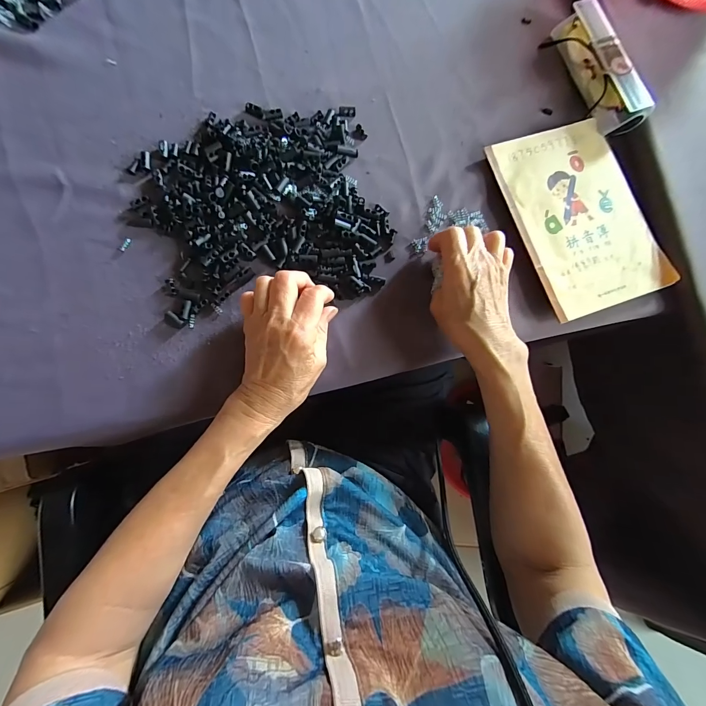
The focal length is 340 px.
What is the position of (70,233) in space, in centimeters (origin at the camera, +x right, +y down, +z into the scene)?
(-27.2, -11.5, 32.7)

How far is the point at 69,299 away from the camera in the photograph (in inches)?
12.53

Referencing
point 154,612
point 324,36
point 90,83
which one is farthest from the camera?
point 324,36

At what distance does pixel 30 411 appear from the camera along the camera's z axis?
0.302 metres

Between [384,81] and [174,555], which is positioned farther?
[384,81]

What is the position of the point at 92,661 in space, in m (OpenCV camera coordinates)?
(-0.172, 0.204, 0.225)

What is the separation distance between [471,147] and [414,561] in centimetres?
43.0

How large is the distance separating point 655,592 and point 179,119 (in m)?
0.893

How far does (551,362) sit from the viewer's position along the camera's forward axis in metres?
0.912

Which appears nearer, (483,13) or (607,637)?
(607,637)

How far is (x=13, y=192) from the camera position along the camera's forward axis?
0.329m

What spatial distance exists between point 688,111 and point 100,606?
2.495ft

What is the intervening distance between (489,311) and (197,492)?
11.09 inches

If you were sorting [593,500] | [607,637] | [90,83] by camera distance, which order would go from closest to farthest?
1. [607,637]
2. [90,83]
3. [593,500]

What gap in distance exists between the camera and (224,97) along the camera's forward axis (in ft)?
1.203

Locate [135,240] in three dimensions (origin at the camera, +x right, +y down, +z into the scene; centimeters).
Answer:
(-21.3, -11.0, 33.3)

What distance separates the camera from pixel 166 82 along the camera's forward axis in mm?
362

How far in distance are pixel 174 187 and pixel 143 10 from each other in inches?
8.58

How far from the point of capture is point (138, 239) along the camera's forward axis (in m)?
0.332

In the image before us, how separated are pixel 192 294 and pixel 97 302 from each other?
3.47 inches

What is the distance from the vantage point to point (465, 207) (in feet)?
1.220

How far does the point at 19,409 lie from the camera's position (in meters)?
0.301

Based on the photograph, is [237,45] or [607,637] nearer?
[607,637]
